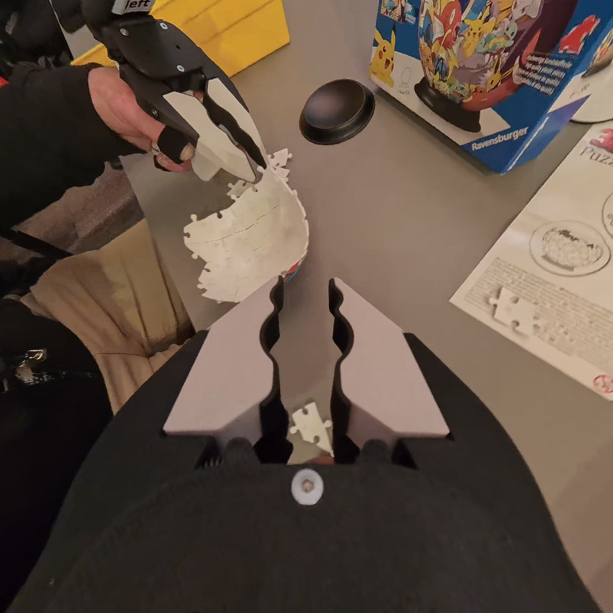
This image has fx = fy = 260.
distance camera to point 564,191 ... 9 in.
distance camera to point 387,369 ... 3 in.
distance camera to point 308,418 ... 9 in.
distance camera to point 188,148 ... 10 in.
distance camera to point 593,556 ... 6 in.
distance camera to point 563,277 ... 8 in.
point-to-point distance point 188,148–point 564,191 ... 13 in.
